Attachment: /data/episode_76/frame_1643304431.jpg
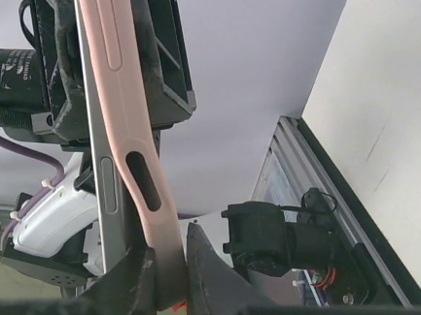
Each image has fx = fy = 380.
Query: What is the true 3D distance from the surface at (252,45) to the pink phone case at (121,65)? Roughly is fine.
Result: Close to 617 mm.
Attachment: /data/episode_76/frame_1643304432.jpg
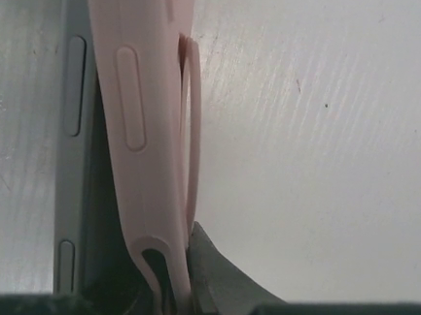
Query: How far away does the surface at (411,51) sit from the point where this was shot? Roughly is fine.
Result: Close to 156 mm.
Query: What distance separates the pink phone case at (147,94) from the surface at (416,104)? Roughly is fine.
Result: About 143 mm apart.
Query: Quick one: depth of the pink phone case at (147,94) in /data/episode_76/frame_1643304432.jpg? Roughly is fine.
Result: About 59 mm.
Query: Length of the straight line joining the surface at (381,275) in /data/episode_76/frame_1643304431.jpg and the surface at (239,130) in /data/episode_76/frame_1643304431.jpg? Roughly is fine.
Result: They're about 416 mm apart.
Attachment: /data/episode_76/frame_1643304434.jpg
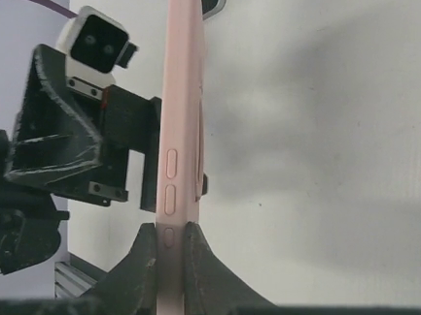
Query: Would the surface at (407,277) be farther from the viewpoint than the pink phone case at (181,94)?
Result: Yes
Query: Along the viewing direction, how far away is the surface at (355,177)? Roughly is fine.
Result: Maybe 268 mm.
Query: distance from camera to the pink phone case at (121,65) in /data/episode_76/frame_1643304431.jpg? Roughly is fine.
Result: I'd say 93 mm.
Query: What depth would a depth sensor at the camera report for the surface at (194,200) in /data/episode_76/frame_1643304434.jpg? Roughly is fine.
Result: Estimated at 151 mm.
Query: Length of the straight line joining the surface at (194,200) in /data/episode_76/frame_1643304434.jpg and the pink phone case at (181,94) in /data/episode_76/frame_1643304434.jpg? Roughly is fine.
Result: Around 42 mm, point to point.
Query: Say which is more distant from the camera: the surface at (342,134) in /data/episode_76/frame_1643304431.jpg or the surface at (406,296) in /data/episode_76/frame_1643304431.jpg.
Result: The surface at (342,134) in /data/episode_76/frame_1643304431.jpg, it's more distant.
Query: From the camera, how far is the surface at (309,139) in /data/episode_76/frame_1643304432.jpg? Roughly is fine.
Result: Somewhere near 156 mm.
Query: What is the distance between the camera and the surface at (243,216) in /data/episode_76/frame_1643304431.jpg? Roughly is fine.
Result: Around 471 mm.
